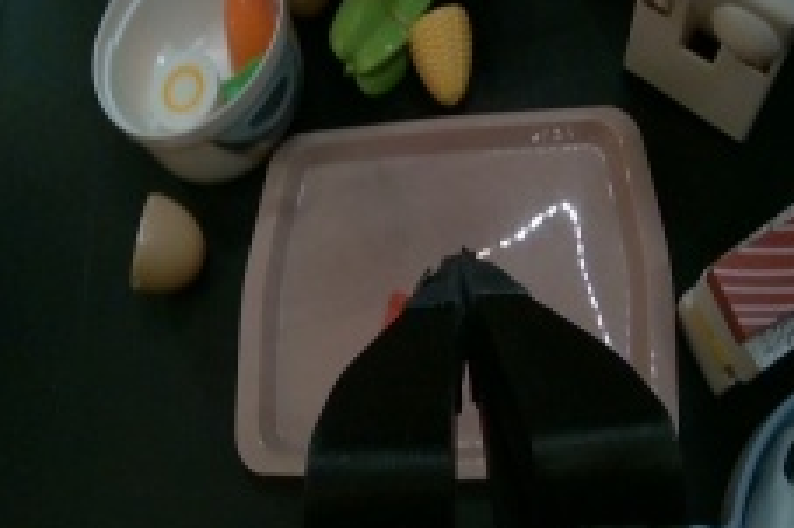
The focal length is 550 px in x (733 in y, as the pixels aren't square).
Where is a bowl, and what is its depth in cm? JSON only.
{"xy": [204, 40], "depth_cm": 35.4}
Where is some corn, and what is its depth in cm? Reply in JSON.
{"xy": [442, 54], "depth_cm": 31.2}
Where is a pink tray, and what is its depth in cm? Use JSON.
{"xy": [341, 243], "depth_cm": 30.6}
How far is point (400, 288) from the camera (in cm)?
29.1
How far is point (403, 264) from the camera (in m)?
0.296
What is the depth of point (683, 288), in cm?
27.1
